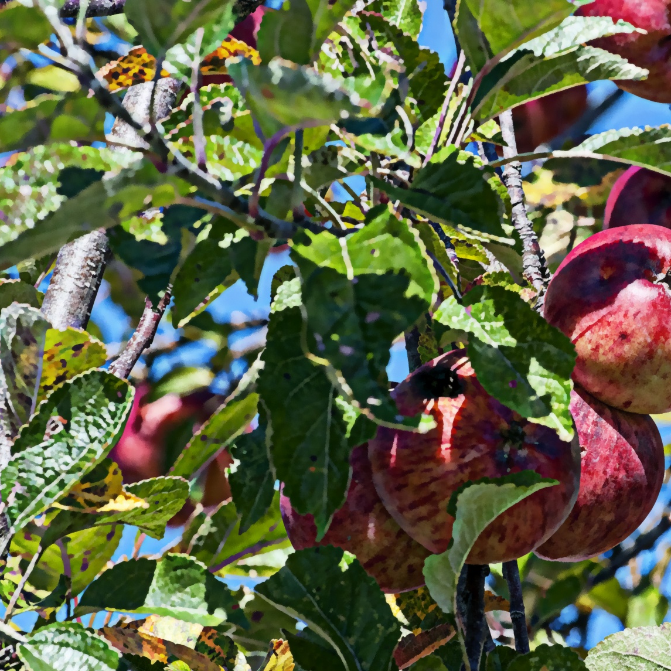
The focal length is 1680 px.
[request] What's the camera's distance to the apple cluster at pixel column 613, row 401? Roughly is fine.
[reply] 26in
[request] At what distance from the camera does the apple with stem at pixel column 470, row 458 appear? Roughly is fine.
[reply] 24in
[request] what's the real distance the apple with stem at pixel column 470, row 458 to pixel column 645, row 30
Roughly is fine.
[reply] 12in
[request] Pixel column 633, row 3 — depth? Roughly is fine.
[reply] 32in
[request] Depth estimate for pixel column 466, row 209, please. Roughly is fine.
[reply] 23in
